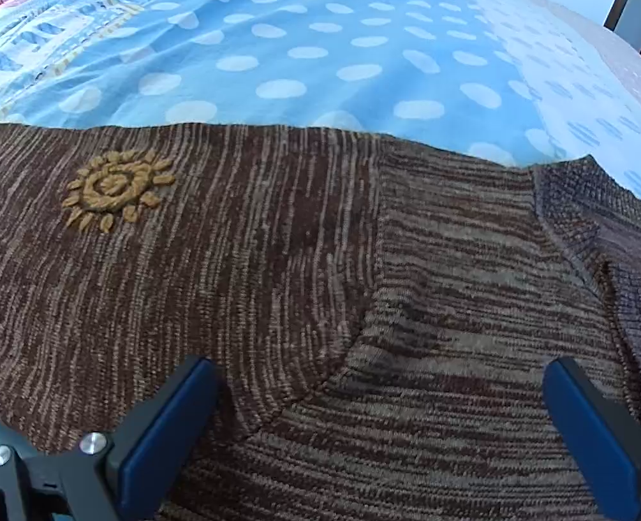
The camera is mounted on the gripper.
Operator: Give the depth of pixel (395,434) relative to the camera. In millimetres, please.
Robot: Around 105 mm.
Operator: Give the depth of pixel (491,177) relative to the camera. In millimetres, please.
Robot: Around 181 mm.
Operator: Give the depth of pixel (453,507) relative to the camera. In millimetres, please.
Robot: Around 91 mm.
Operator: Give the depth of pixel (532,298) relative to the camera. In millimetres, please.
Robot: Around 139 mm.
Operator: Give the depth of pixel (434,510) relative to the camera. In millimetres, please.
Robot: Around 90 mm.
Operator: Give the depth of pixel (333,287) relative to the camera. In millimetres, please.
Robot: Around 137 mm.
